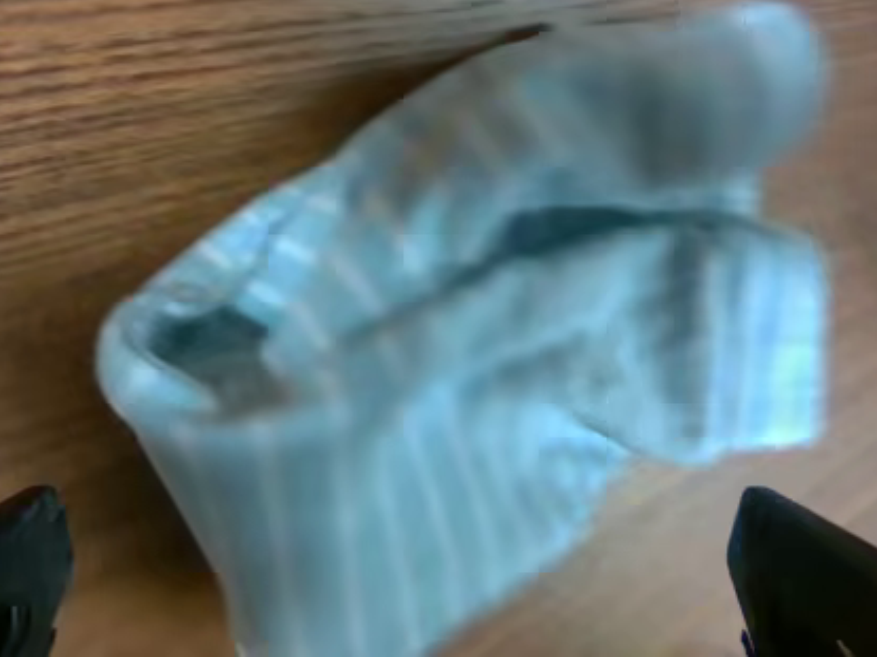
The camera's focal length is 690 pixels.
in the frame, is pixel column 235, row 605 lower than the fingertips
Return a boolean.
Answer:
True.
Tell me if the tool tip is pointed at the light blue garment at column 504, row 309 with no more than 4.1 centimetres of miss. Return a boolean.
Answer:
true
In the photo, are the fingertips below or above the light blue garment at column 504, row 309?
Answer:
The fingertips appear below the light blue garment at column 504, row 309 in the photo.
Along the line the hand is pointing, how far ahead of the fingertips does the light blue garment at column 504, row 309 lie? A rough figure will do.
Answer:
Around 4 centimetres forward.
